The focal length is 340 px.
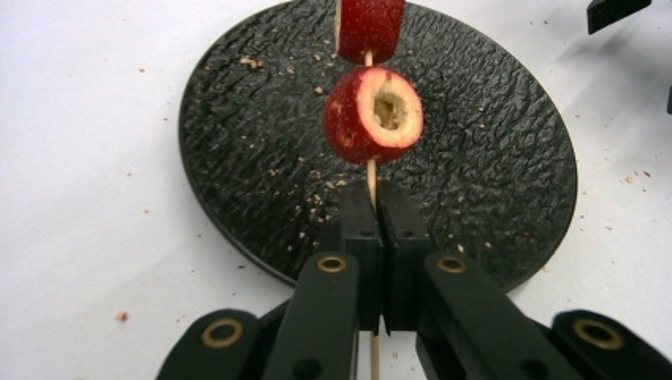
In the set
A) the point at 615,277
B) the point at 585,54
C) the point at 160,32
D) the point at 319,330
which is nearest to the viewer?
the point at 319,330

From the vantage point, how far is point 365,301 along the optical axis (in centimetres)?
7.9

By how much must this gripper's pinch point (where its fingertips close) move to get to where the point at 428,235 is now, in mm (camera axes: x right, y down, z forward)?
(11, 4, -34)

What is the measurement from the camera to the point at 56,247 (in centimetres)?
14.9

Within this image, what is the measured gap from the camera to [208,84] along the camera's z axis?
179 millimetres

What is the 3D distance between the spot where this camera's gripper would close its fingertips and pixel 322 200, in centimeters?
5.5

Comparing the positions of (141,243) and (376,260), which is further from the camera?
(141,243)

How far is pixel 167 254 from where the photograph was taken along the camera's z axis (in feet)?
0.504

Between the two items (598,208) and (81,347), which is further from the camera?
(598,208)

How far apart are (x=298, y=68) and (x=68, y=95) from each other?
0.130 m

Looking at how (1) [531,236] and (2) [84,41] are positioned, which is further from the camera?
(2) [84,41]

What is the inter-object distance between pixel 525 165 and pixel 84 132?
236 millimetres

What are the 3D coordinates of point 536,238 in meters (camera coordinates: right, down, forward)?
(0.094, 0.023, 0.158)

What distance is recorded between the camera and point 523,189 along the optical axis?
0.177 m

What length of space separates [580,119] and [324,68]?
17.9cm

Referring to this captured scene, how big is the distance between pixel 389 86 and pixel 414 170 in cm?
9.6

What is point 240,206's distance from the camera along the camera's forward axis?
5.84 inches

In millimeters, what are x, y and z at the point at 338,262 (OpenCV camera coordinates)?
(1, 15, 72)

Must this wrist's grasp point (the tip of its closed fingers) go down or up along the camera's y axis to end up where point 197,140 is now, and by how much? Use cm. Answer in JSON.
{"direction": "up", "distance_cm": 3.0}

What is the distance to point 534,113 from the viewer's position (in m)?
0.201

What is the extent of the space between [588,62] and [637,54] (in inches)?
2.09

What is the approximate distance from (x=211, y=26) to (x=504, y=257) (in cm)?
22.9

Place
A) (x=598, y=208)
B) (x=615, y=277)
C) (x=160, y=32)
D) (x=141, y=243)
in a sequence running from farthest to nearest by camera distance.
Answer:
1. (x=160, y=32)
2. (x=598, y=208)
3. (x=615, y=277)
4. (x=141, y=243)

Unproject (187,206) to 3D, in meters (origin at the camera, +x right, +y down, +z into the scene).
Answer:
(-0.071, 0.008, 0.166)

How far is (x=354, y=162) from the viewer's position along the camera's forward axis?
0.099m

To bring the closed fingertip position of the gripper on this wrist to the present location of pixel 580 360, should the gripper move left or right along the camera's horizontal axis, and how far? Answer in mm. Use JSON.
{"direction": "right", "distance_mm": 27}

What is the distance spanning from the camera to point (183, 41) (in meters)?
0.222
